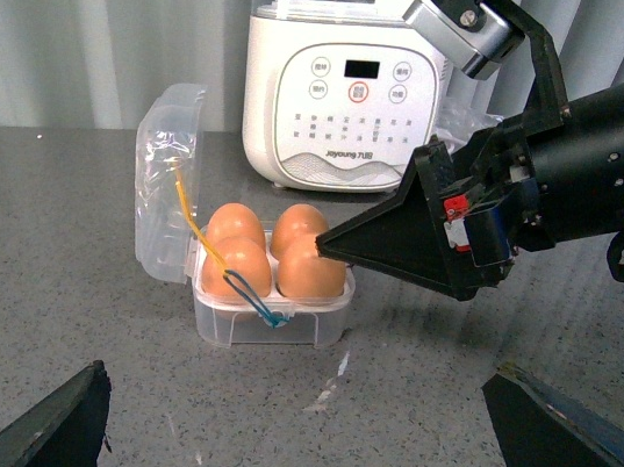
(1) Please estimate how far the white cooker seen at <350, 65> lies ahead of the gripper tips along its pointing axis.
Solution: Approx. 14.9 inches.
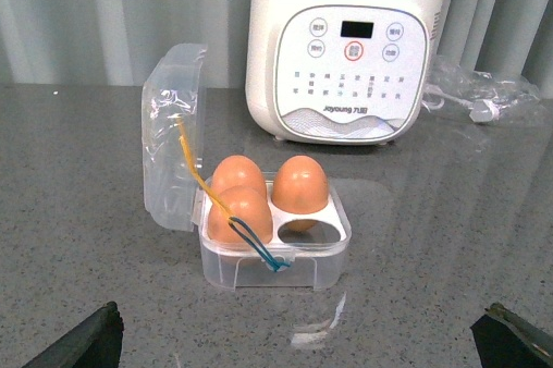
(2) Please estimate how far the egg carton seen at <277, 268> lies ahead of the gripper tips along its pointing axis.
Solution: Approx. 5.7 inches.
